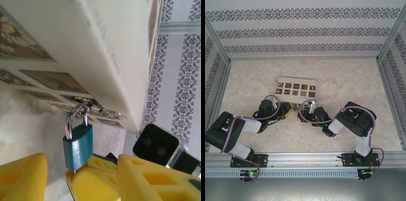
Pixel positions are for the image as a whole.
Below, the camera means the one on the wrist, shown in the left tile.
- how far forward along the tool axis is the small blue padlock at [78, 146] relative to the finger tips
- 1.6 centimetres
